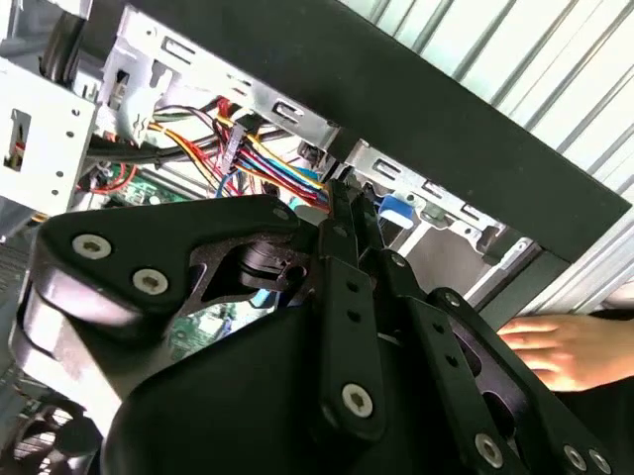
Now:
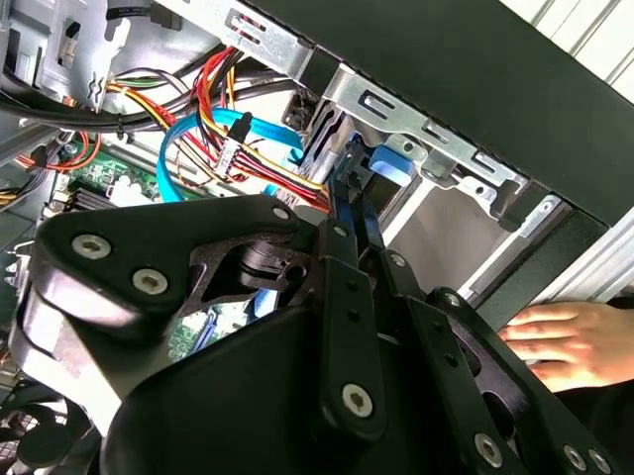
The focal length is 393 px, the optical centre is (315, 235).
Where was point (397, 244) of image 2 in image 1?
hidden
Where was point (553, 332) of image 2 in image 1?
[536, 344]
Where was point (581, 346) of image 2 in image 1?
[562, 356]
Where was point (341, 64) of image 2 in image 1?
[359, 140]
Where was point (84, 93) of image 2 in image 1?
[128, 130]
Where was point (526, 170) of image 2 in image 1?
[503, 220]
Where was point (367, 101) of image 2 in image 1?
[379, 167]
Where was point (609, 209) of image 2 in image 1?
[570, 250]
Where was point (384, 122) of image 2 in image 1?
[392, 182]
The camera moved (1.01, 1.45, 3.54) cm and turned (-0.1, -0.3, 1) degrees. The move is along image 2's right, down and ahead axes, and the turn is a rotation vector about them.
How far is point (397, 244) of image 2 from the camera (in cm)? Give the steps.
Match in image 1: hidden, so can't triangulate
Estimated depth ~ 29.8 cm
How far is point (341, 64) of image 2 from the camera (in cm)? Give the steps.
Match in image 1: (359, 140)
Lens distortion: small
Without the rotation = (359, 140) rotated by (0.1, 0.3, -1) degrees = (359, 138)
Disparity in y = 138 - 64 = 74 px
Pixels from centre = 138 - 235 = -97 px
Depth = (focal length * move down - pixels from centre * move ahead) / disparity = (393 * 1.45 - (-97) * 3.54) / 74 = (569.85 - (-343.38)) / 74 = 913.23 / 74 = 12.3 cm
